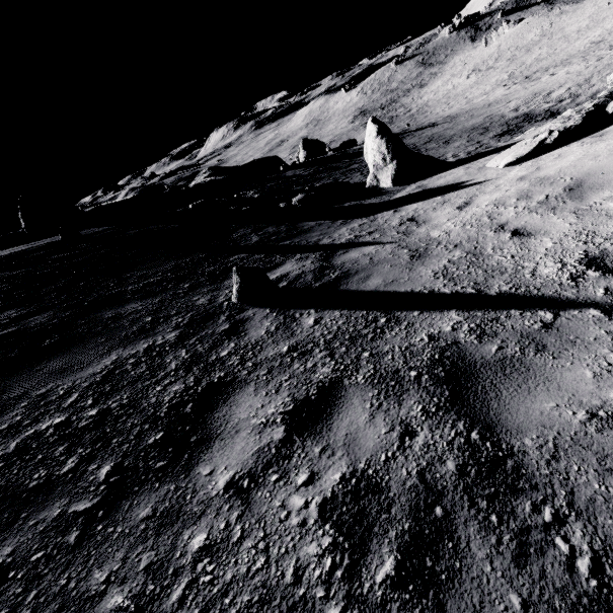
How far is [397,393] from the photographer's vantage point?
252cm

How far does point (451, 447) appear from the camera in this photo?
2.00 meters

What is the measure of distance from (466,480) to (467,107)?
155 ft

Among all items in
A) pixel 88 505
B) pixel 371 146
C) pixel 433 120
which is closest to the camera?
pixel 88 505

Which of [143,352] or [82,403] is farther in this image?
[143,352]

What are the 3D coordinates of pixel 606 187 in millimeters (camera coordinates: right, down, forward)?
(4223, -1672, 4507)

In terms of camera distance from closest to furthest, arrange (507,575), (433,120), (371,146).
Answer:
(507,575), (371,146), (433,120)

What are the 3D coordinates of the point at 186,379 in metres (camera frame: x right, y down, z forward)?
(-1.23, 0.75, 3.36)

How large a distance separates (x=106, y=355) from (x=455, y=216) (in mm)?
6237

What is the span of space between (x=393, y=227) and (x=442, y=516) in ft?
20.5

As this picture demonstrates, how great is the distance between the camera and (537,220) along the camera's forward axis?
460 cm

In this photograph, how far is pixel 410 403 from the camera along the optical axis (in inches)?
94.3

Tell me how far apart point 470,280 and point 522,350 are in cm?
149

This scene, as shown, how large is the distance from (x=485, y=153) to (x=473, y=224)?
349 inches

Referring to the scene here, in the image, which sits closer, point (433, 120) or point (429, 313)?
point (429, 313)

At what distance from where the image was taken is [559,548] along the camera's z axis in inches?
56.1

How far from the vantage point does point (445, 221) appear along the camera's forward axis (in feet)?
20.3

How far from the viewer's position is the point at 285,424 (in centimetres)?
250

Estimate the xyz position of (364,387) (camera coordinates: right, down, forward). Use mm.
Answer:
(478, 667, 2666)

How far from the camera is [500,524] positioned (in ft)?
5.13

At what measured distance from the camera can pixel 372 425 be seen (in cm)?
230

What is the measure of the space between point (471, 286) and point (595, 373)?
66.9 inches

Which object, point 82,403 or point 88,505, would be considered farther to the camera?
point 82,403
